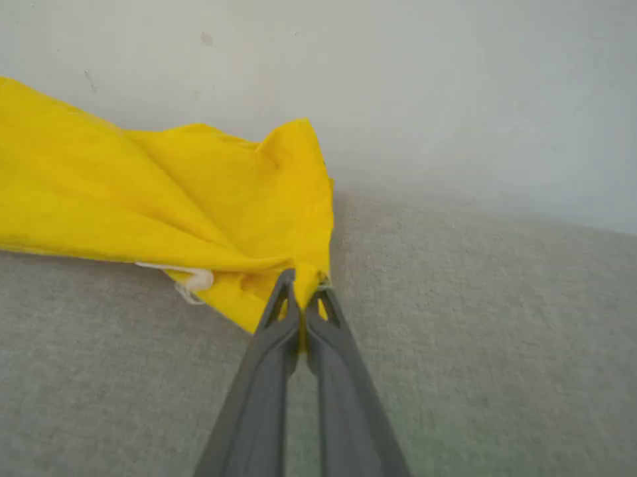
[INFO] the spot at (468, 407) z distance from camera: 11.8 cm.
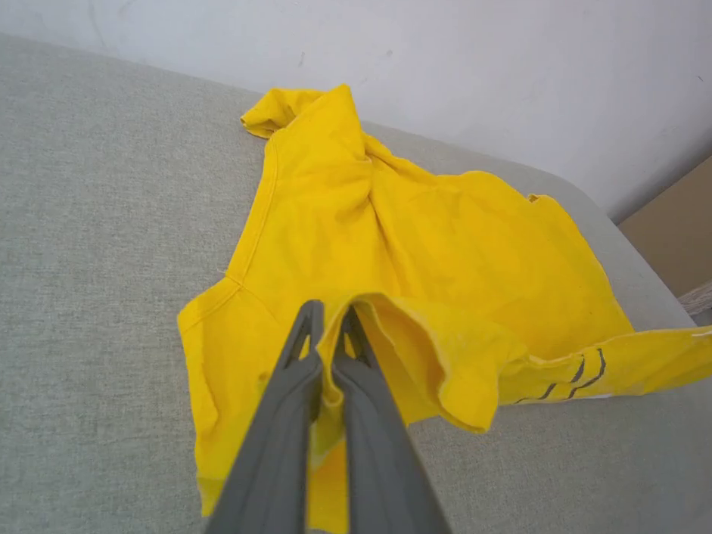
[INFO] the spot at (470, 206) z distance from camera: 36.3 cm.
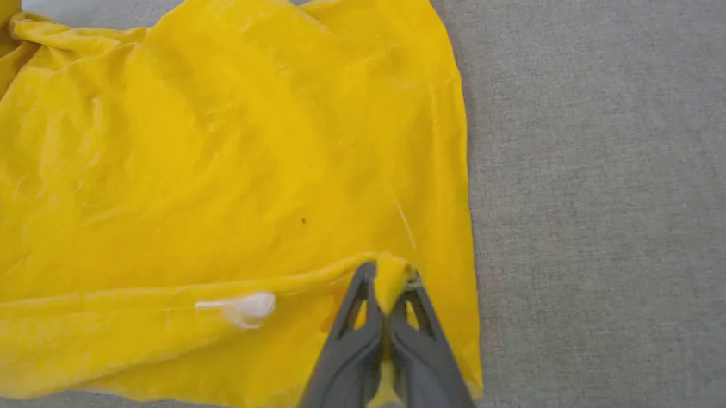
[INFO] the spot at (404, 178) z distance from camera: 20.2 cm.
